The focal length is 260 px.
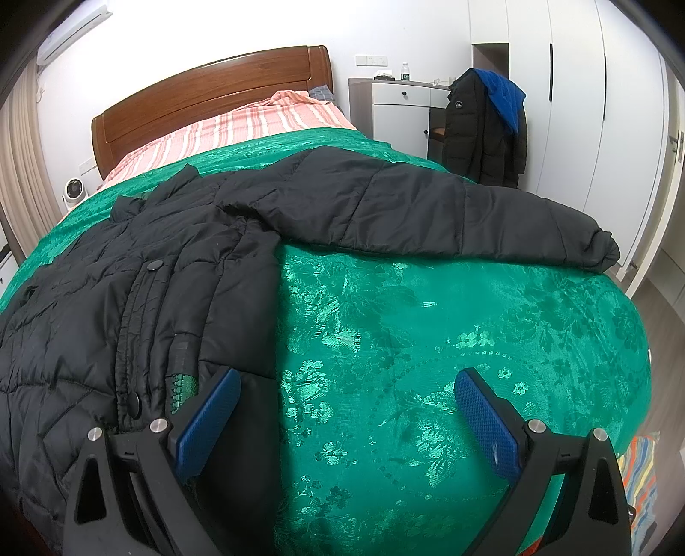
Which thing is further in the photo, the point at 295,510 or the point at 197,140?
the point at 197,140

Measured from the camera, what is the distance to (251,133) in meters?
1.142

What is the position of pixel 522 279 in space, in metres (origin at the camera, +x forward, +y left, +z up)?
(0.215, -0.173, 0.016)

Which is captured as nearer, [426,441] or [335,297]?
[426,441]

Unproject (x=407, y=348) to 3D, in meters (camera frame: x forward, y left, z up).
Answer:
(0.183, -0.044, -0.039)

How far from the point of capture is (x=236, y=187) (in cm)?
31.3

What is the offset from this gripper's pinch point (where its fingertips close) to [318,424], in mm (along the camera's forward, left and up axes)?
(20, 19, -45)

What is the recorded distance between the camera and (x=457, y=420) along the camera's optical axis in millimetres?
142

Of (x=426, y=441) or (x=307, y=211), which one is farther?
(x=307, y=211)

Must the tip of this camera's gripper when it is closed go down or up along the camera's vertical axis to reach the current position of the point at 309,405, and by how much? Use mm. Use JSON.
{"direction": "down", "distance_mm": 35}

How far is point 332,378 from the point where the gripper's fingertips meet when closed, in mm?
48

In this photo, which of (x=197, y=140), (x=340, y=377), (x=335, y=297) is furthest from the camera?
(x=197, y=140)

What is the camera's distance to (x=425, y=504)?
0.106 metres

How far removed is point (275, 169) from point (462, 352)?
33.1cm

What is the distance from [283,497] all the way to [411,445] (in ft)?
0.273

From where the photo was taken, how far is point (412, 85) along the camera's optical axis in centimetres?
125.6

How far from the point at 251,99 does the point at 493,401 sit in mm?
2003

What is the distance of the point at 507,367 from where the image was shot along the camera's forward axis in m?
0.158

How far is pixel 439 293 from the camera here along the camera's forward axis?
216 millimetres

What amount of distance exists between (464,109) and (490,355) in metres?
1.616

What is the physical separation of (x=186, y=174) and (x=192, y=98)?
1.567m

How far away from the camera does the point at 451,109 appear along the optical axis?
1.197 metres

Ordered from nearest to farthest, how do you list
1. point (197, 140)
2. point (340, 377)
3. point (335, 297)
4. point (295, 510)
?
point (295, 510)
point (340, 377)
point (335, 297)
point (197, 140)

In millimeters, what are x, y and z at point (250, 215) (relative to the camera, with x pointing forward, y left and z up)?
(281, 113, 94)

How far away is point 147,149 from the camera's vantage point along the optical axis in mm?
1113

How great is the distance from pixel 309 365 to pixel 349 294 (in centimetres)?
7.3

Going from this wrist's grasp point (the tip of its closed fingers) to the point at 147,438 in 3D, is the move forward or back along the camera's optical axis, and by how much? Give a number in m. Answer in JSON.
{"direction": "back", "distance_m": 0.074}
